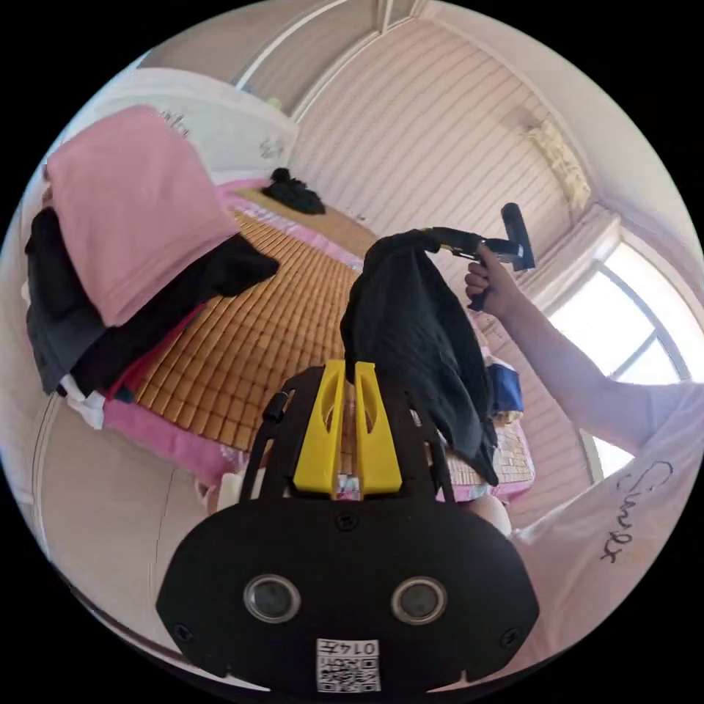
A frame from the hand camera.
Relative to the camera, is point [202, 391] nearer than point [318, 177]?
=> Yep.
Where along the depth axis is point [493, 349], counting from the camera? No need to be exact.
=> Approximately 2.3m.
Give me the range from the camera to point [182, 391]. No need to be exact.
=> Its depth is about 0.3m.
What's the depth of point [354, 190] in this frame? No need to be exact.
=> Close to 1.7m.
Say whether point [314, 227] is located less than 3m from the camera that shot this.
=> Yep.
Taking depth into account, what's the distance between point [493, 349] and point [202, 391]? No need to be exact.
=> About 2.9m apart.
